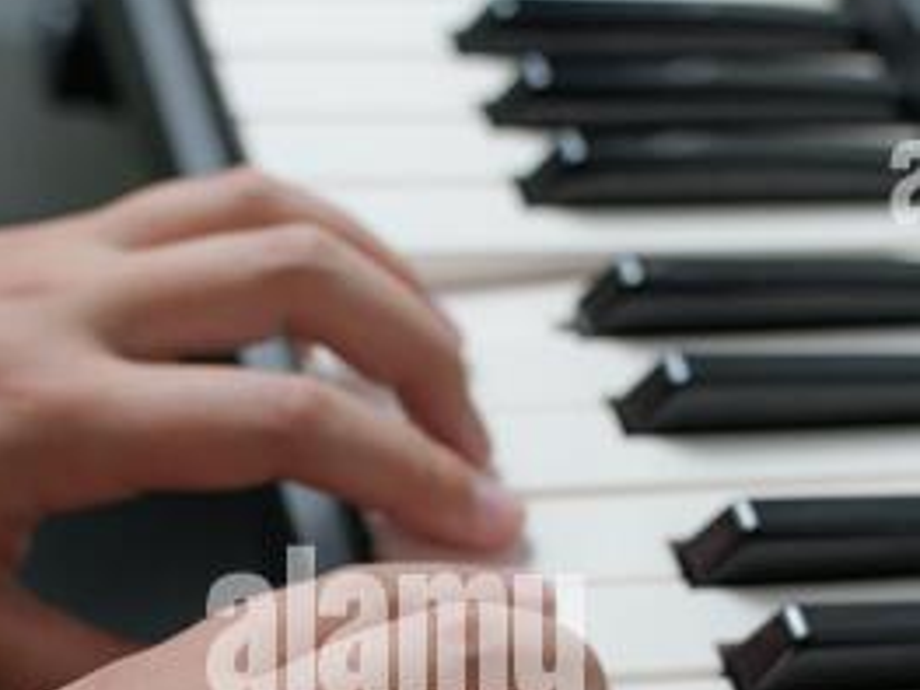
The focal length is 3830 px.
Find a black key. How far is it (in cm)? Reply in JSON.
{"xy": [694, 92], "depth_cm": 76.0}
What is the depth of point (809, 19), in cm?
78.8
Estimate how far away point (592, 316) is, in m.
0.709
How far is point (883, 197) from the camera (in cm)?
75.1
